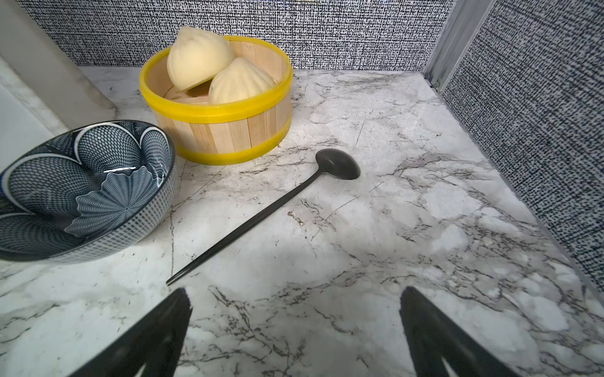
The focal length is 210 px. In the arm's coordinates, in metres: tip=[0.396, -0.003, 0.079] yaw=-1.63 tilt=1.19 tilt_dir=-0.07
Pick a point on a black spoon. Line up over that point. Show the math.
Black spoon: pixel (338, 165)
Spot straight below the gripper: (292, 331)
Offset right in the image ~ 0.046 m
Offset up in the image ~ 0.136 m
Image right, in the arm's axes = (cos(yaw), sin(yaw)) = (cos(-1.63), sin(-1.63)) = (-0.059, -0.998)
Image up, in the arm's axes = (-sin(yaw), cos(yaw)) = (0.998, -0.059)
Move = offset right * image right + offset up * image up = 0.046 * (-0.059, -0.998) + 0.136 * (0.998, -0.059) = (0.133, -0.054) m
New position = tip + move = (0.396, -0.003) + (0.133, -0.054) = (0.529, -0.057) m
Length of the move = sqrt(0.133**2 + (-0.054)**2) = 0.144 m
Lined up before moving (within 0.02 m)? 0.144 >= 0.02, so no
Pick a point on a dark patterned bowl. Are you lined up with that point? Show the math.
Dark patterned bowl: pixel (86, 193)
Spot straight below the gripper: (292, 331)
Offset right in the image ~ -0.178 m
Offset up in the image ~ 0.088 m
Image right, in the arm's axes = (cos(yaw), sin(yaw)) = (cos(-1.63), sin(-1.63)) = (-0.059, -0.998)
Image up, in the arm's axes = (-sin(yaw), cos(yaw)) = (0.998, -0.059)
Move = offset right * image right + offset up * image up = -0.178 * (-0.059, -0.998) + 0.088 * (0.998, -0.059) = (0.098, 0.172) m
New position = tip + move = (0.396, -0.003) + (0.098, 0.172) = (0.494, 0.169) m
Length of the move = sqrt(0.098**2 + 0.172**2) = 0.198 m
Lined up (within 0.02 m)? 0.198 >= 0.02, so no
